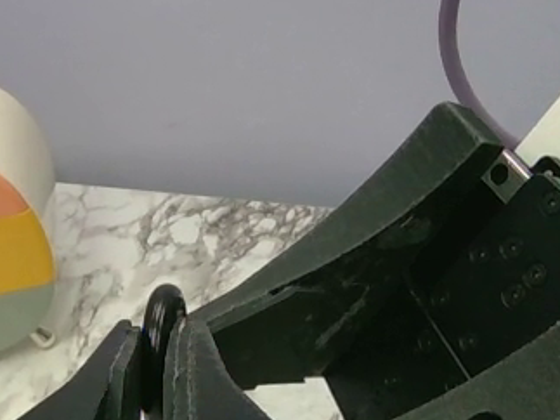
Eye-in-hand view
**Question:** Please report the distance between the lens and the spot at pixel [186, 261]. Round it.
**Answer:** approx. 77 cm

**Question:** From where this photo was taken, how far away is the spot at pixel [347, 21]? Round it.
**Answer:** approx. 75 cm

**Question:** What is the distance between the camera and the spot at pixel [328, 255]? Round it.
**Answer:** approx. 19 cm

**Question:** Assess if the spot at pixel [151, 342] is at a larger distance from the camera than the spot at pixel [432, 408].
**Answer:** no

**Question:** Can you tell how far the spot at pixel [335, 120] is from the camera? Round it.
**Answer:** approx. 83 cm

